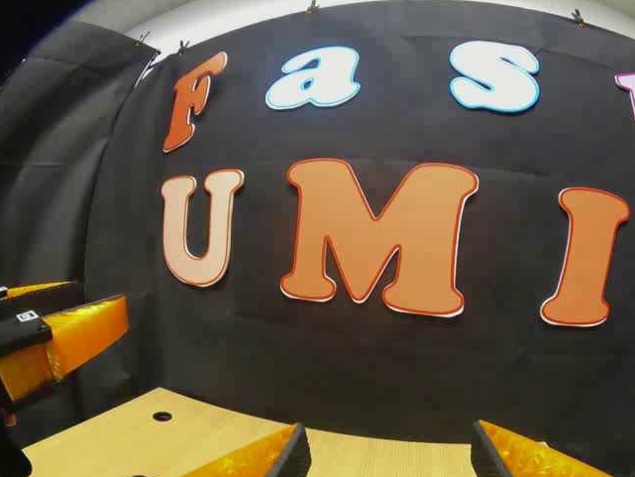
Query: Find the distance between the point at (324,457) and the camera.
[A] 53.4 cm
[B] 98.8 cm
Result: [A]
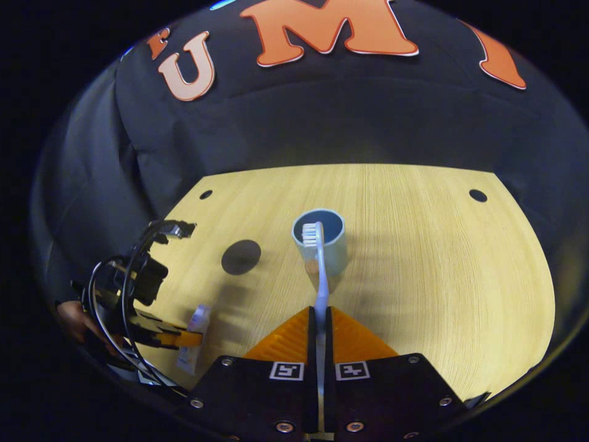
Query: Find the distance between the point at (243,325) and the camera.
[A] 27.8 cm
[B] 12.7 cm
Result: [A]
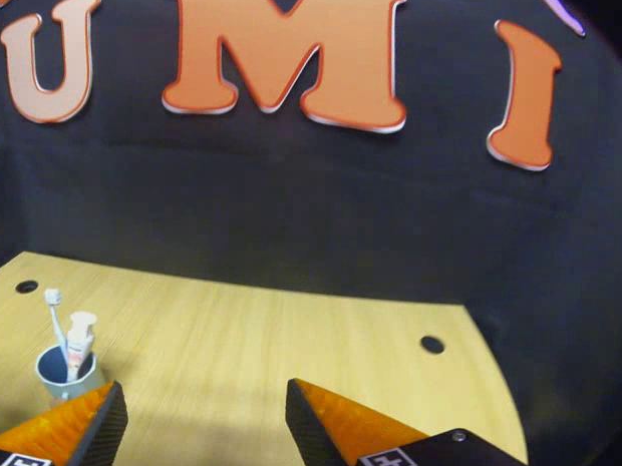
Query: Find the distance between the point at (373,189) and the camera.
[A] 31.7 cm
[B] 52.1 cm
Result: [B]
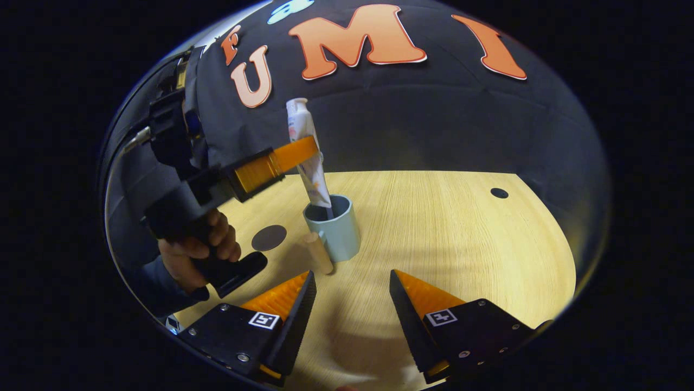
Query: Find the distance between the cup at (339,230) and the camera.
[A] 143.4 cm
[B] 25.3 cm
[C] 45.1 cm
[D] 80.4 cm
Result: [B]
